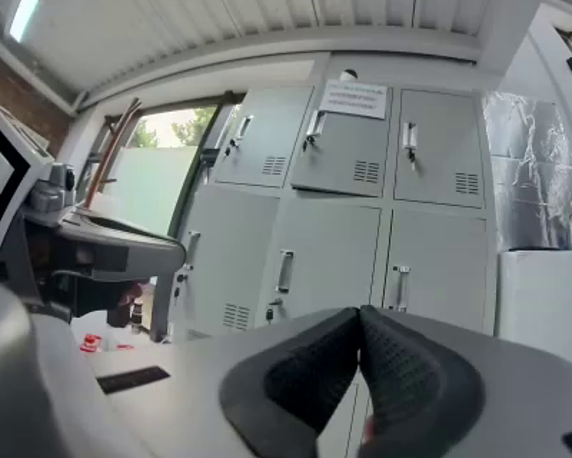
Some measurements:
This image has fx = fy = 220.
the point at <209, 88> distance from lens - 202 cm
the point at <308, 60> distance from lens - 140 cm
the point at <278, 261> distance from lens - 59 cm
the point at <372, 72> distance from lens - 122 cm
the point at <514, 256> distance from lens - 32 cm
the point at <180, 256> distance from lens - 21 cm
